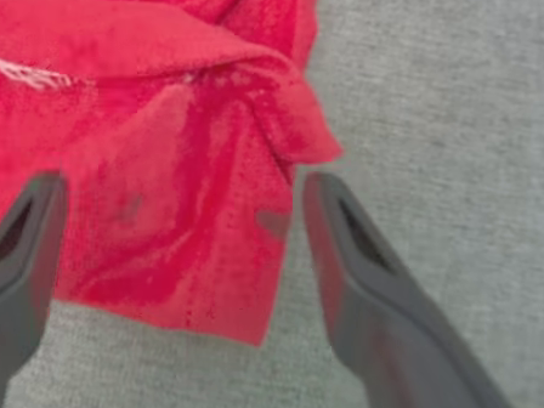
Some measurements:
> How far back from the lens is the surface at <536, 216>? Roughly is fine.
16 cm
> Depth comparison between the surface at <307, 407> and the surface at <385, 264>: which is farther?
The surface at <307, 407>
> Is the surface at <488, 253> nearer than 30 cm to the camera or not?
Yes
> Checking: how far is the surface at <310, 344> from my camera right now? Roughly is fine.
15 cm
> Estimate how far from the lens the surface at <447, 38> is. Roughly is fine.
16 cm
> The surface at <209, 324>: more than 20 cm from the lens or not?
No
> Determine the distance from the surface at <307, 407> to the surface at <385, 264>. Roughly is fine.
7 cm
